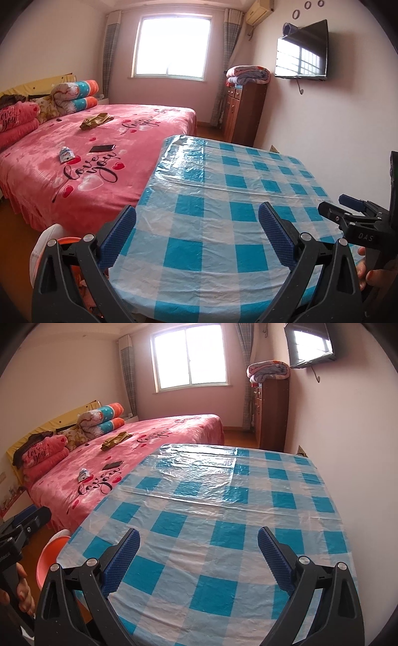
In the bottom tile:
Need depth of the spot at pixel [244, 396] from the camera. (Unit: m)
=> 2.250m.
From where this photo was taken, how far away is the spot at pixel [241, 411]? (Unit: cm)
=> About 242.3cm.
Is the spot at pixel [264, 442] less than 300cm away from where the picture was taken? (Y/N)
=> Y
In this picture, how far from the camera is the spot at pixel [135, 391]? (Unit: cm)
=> Roughly 256.8cm.
